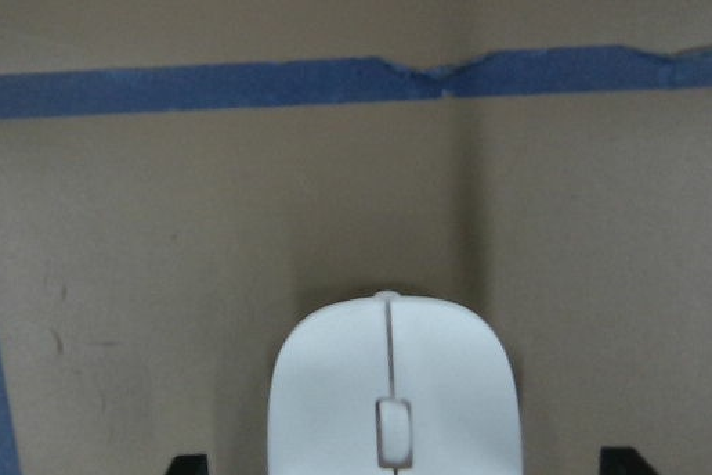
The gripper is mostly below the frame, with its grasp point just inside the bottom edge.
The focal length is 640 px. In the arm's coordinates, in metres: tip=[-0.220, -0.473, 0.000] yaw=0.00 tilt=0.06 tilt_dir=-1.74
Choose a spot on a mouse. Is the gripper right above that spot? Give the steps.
Mouse: pixel (394, 429)
Spot straight below the gripper: (399, 464)
Gap right in the image: about -0.001 m
Gap up in the image: about 0.018 m
Image right, in the arm's axes = (cos(yaw), sin(yaw)) = (cos(0.00), sin(0.00)) = (1.000, 0.000)
Image up, in the arm's axes = (-sin(yaw), cos(yaw)) = (0.000, 1.000)
Move = gap right * image right + gap up * image up = -0.001 * (1.000, 0.000) + 0.018 * (0.000, 1.000) = (-0.001, 0.018) m
Goal = tip + move = (-0.220, -0.473) + (-0.001, 0.018) = (-0.221, -0.455) m
Distance to move = sqrt((-0.001)^2 + 0.018^2) = 0.018 m
Lined up (within 0.02 m)? 0.018 < 0.02, so yes
